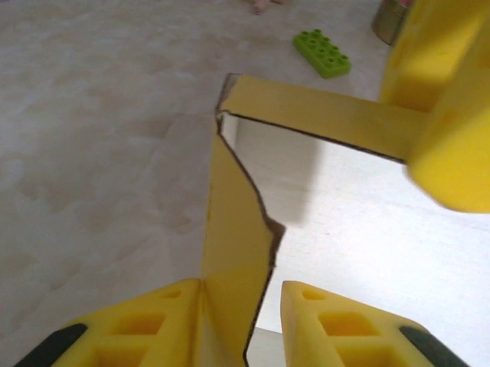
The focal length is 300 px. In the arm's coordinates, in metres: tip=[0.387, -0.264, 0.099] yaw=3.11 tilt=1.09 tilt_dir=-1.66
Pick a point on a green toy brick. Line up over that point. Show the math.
Green toy brick: at (323, 52)
Spot straight below the gripper: (223, 341)
Gap right in the picture ≈ 0.089 m
Gap up in the picture ≈ 0.259 m
Picture right, in the arm's axes = (cos(yaw), sin(yaw)) = (cos(3.11), sin(3.11)) = (-1.000, 0.032)
Picture up, in the arm's axes = (-sin(yaw), cos(yaw)) = (-0.032, -1.000)
Move = gap right × picture right + gap up × picture up = 0.089 × (-1.000, 0.032) + 0.259 × (-0.032, -1.000) = (-0.097, -0.256) m
Goal = tip + move = (0.387, -0.264) + (-0.097, -0.256) = (0.290, -0.520) m
Length of the move = √((-0.097)² + (-0.256)²) = 0.274 m
Lined up before the move (within 0.02 m)? 0.274 ≥ 0.02, so no
